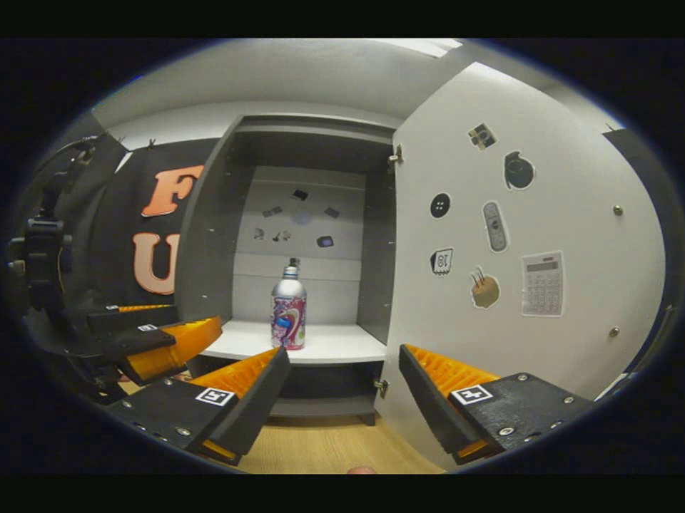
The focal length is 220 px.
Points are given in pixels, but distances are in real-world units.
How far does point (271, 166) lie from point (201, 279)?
0.491 meters

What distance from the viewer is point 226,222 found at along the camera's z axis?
19.63 inches

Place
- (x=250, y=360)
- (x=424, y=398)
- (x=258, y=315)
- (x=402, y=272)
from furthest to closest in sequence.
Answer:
(x=258, y=315) → (x=402, y=272) → (x=250, y=360) → (x=424, y=398)

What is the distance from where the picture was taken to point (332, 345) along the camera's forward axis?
432mm

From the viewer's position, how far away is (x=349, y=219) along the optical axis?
68.7 centimetres

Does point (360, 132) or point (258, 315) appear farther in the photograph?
point (258, 315)

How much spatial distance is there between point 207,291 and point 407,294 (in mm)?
413

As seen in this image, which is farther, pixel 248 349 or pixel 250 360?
pixel 248 349

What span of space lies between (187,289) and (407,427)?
0.479 meters

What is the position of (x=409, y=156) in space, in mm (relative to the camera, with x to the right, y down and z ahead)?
(127, -222, 357)

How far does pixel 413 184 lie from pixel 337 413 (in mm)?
563

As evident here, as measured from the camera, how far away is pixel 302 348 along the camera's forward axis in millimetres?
396

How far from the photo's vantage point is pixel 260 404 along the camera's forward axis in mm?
73

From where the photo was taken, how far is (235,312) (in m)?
0.591

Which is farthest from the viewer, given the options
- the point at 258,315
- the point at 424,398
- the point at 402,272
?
the point at 258,315

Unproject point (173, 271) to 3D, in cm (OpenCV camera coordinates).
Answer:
(-66.1, 4.6, 63.4)

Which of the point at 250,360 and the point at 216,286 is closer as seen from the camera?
the point at 250,360

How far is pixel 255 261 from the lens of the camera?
619mm

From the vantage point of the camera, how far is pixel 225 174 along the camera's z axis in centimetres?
41.4

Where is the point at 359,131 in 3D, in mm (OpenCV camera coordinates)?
(43, -354, 440)

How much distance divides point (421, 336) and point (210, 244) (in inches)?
18.21

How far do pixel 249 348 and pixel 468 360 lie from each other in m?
0.381

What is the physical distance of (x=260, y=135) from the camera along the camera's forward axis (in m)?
0.417
